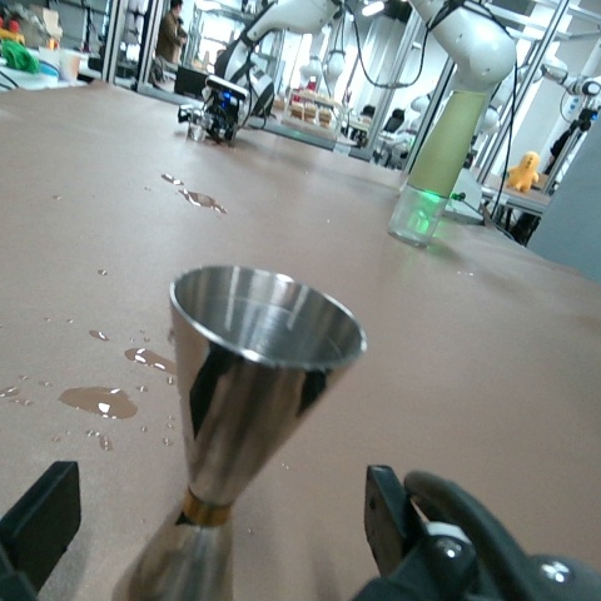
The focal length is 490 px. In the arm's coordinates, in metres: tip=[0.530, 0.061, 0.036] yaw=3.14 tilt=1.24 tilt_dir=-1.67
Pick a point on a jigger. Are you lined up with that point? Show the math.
Jigger: pixel (264, 343)
Going straight down, the gripper lands at: (222, 489)
Offset right in the image ≈ -0.002 m
Offset up in the image ≈ -0.007 m (measured in the arm's xy plane; from this camera angle, the point appears above the landing spot)
Image right, in the arm's axes = (cos(yaw), sin(yaw)) = (cos(3.14), sin(3.14)) = (-1.000, 0.002)
Image up, in the arm's axes = (-sin(yaw), cos(yaw)) = (-0.002, -1.000)
Move = offset right · image right + offset up · image up = -0.002 · (-1.000, 0.002) + (-0.007) · (-0.002, -1.000) = (0.002, 0.007) m
Goal = tip + move = (0.530, 0.061) + (0.002, 0.007) = (0.532, 0.068) m
Distance to move = √(0.002² + 0.007²) = 0.007 m
Lined up (within 0.02 m)? 0.007 < 0.02, so yes
